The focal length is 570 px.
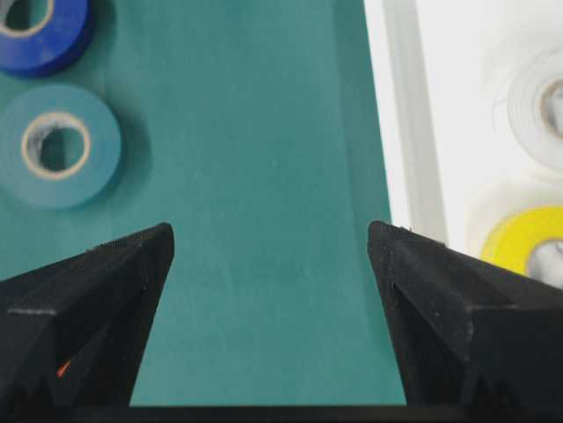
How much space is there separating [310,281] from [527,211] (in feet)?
0.41

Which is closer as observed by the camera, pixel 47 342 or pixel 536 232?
pixel 47 342

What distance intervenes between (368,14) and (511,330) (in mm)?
257

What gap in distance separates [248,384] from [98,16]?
0.750ft

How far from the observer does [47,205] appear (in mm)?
305

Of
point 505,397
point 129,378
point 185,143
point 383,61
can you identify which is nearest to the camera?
point 505,397

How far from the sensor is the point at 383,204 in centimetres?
33.2

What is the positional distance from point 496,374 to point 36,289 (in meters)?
0.08

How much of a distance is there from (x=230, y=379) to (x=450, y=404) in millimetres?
221

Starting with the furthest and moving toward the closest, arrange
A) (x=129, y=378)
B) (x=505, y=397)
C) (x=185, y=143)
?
1. (x=185, y=143)
2. (x=129, y=378)
3. (x=505, y=397)

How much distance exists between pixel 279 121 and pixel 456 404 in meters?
0.24

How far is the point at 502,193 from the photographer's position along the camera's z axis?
1.097 ft

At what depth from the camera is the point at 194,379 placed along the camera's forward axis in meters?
0.32

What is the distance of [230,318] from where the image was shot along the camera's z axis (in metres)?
0.32

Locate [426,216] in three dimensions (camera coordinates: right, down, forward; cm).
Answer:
(8.6, -0.2, 33.2)

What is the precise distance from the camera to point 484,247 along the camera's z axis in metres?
0.33

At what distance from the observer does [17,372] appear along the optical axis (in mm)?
79

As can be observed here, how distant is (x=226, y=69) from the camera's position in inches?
13.15

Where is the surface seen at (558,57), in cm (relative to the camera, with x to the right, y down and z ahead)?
(15.8, -9.1, 32.1)

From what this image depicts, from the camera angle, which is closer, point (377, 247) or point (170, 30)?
point (377, 247)

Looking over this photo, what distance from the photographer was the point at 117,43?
0.33 meters

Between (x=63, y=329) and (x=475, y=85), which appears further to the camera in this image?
(x=475, y=85)

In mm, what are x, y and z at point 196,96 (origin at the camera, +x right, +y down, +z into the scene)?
(-47, -72, 332)
